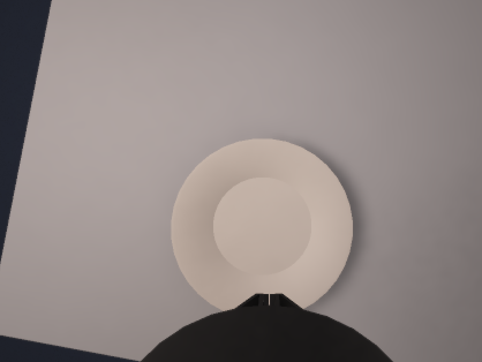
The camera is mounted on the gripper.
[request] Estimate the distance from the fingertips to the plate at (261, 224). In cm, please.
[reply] 15.0 cm
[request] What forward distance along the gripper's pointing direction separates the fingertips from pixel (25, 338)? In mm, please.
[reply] 149 mm
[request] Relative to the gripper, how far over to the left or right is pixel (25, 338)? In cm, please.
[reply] 23.1 cm left
